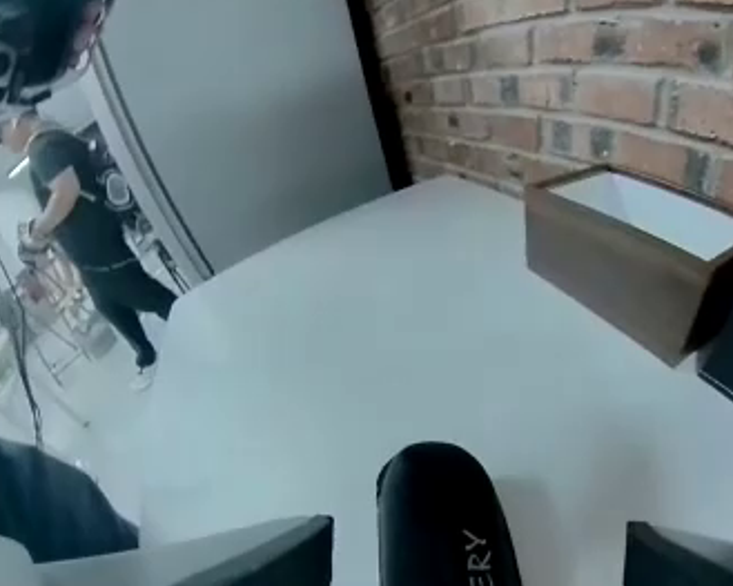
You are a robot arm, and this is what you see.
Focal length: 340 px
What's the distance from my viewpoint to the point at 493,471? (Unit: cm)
18.8 centimeters.
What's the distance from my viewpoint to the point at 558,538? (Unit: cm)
13.6 centimeters.
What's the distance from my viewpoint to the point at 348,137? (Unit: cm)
85.2 centimeters.
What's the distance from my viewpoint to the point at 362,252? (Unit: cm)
52.6 centimeters.
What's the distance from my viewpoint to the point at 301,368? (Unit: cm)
35.3 centimeters.
